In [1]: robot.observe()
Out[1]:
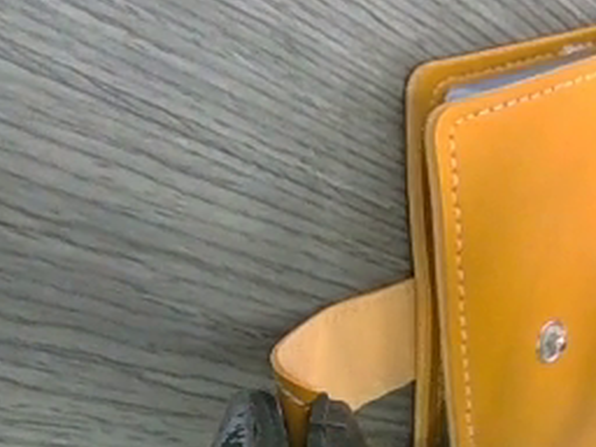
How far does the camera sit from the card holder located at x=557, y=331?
7.0 inches
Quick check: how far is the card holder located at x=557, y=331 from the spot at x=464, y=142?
1.9 inches
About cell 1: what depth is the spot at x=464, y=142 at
6.1 inches
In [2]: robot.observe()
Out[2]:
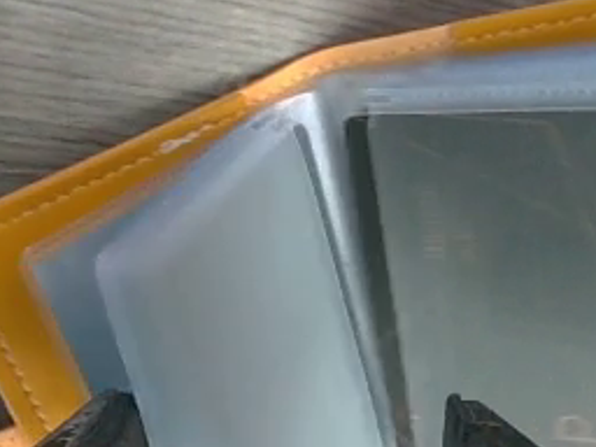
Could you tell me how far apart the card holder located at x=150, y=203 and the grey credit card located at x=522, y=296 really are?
2.7 inches
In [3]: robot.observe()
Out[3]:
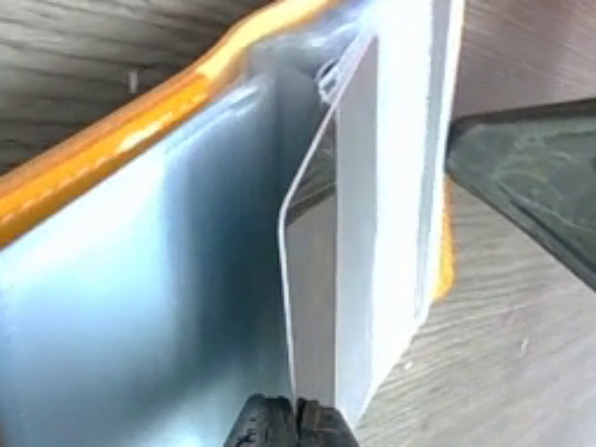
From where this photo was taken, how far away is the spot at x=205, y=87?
5.4 inches
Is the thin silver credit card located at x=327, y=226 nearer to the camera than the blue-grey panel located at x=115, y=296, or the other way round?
the blue-grey panel
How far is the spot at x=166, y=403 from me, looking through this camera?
5.5 inches
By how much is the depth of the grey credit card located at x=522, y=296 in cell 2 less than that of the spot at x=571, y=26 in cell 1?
1.1 inches
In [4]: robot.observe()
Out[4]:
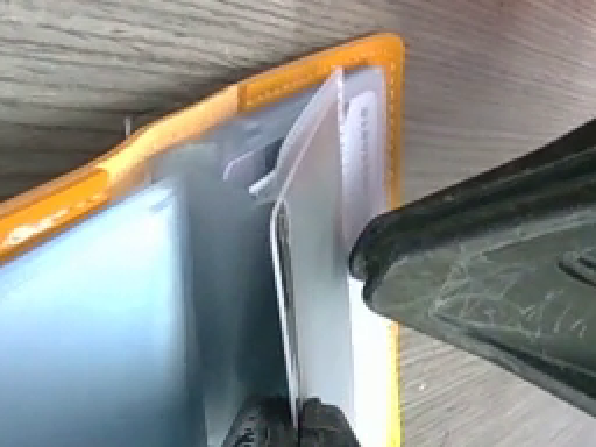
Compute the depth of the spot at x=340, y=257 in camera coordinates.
6.8 inches
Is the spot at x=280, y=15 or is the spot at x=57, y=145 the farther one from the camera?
the spot at x=280, y=15
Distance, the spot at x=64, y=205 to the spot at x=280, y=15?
2.4 inches
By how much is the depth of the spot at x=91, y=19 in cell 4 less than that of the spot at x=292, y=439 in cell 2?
1.5 inches
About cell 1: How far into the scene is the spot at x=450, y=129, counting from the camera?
6.0 inches
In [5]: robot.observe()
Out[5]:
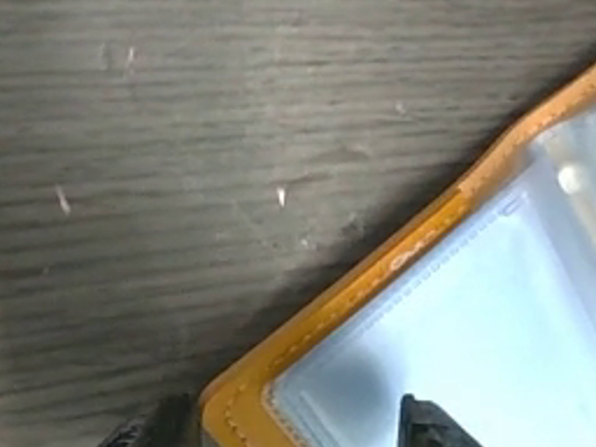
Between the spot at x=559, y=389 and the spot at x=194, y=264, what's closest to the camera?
the spot at x=194, y=264
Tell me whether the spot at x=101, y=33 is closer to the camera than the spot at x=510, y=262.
yes
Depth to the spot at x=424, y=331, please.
6.3 inches
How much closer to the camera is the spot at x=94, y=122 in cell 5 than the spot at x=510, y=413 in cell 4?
7.7 inches
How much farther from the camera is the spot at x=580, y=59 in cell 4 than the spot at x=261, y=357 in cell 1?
5.8 inches
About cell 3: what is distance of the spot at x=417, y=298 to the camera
8.5 inches
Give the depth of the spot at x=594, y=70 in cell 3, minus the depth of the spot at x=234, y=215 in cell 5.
7.4 inches
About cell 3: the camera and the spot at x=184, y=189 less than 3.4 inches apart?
no
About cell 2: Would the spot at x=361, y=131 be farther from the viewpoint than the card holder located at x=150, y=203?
yes
